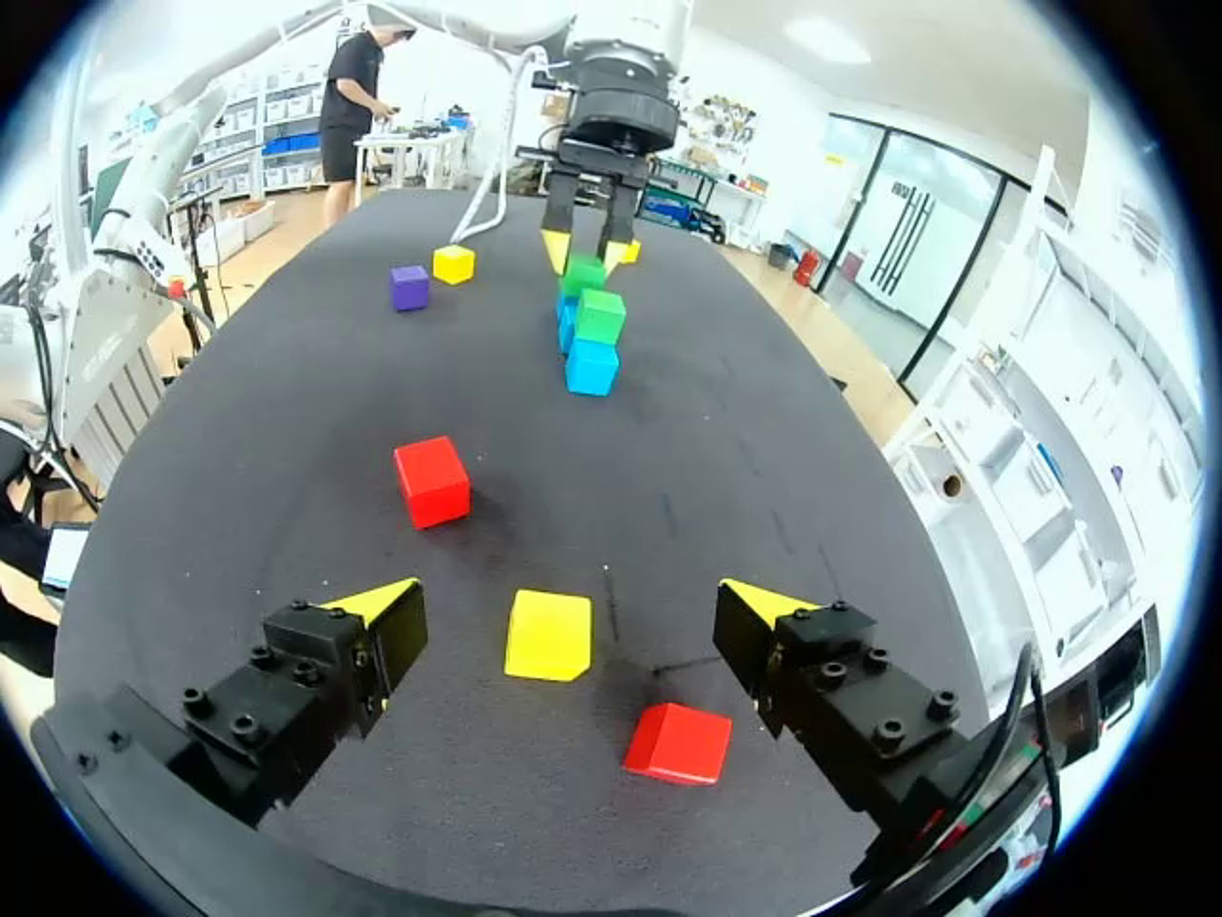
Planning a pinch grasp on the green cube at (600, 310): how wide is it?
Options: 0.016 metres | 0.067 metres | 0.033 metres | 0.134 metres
0.033 metres
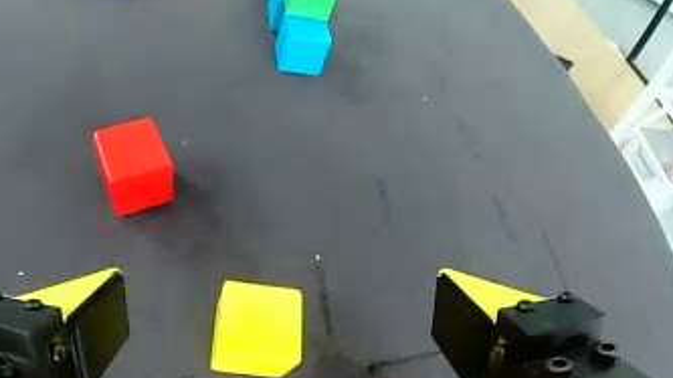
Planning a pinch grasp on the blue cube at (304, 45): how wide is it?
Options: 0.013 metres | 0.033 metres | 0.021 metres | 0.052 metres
0.033 metres
